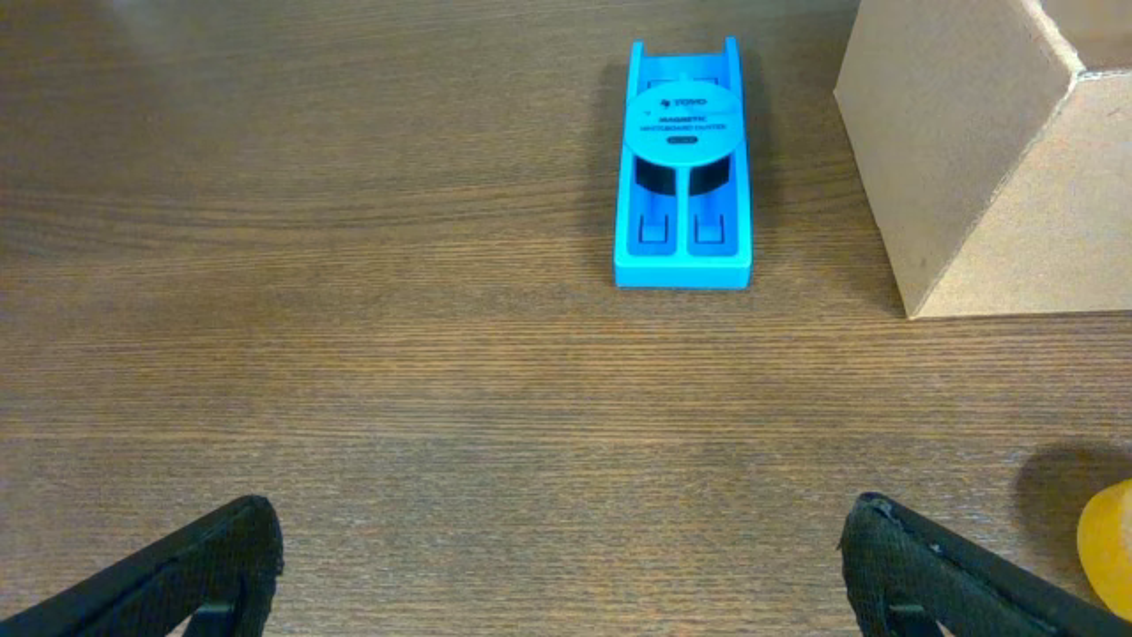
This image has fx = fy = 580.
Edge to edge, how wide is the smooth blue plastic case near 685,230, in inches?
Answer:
Around 2.0 inches, I'd say.
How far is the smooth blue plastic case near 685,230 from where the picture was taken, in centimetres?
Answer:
Somewhere near 22.4 centimetres.
